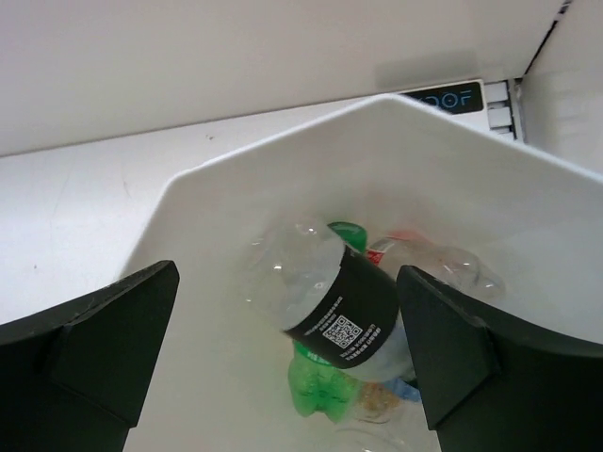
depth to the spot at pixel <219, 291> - 0.203 metres
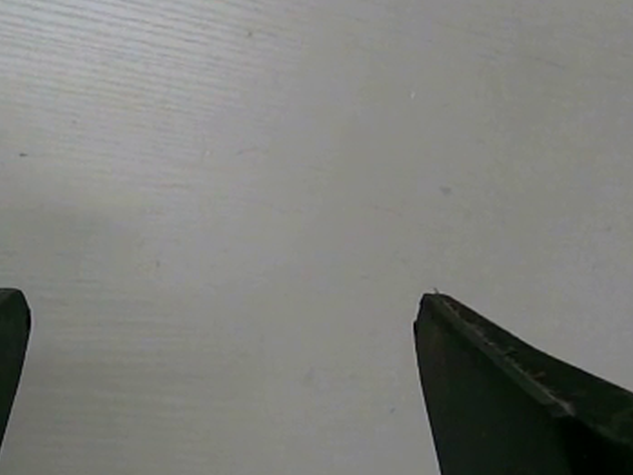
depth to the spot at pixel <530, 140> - 0.401 metres
